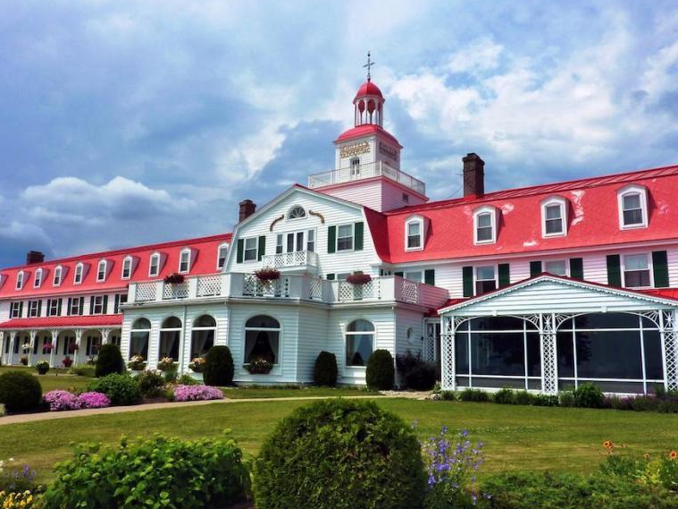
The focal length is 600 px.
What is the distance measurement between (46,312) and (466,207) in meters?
37.5

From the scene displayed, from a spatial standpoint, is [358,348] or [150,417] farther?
[358,348]

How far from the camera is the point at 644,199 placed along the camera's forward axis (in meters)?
24.8

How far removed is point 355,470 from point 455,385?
1761 cm

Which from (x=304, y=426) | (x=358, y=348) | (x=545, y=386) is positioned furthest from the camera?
(x=358, y=348)

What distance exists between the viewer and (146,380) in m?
19.2

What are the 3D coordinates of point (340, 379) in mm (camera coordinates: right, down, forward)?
(76, 5505, 26373)

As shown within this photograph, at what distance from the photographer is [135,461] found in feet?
19.1

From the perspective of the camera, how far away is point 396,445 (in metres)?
5.74

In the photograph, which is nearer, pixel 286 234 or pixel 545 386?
pixel 545 386

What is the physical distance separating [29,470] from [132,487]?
2334 mm

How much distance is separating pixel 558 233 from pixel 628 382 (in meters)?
8.32

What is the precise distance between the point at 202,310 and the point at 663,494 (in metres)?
22.2

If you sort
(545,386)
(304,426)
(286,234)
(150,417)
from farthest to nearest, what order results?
(286,234), (545,386), (150,417), (304,426)

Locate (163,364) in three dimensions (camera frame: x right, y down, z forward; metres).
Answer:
(-7.85, 4.93, 26.79)

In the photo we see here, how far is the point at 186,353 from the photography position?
2670cm

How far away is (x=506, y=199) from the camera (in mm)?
28872

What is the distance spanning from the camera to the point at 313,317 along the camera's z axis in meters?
26.6

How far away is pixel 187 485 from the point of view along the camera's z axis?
6051 mm

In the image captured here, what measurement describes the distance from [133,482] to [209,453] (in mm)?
851

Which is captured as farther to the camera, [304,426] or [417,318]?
[417,318]

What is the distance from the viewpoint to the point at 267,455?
596 cm

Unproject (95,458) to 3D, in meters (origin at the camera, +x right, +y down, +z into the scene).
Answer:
(-2.38, 1.98, 5.81)
